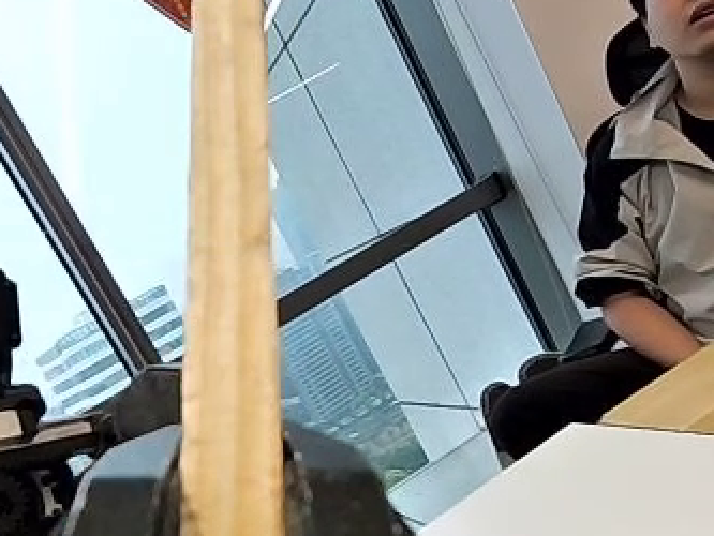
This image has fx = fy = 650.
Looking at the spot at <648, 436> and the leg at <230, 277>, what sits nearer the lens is the leg at <230, 277>.
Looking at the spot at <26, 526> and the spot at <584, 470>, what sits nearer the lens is the spot at <26, 526>.
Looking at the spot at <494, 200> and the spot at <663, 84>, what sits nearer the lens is the spot at <663, 84>.
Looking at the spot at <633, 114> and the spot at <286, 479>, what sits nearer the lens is the spot at <286, 479>.
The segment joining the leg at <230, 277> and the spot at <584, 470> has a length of 61.6 centimetres.
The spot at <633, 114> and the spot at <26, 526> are 118.1 centimetres apart.
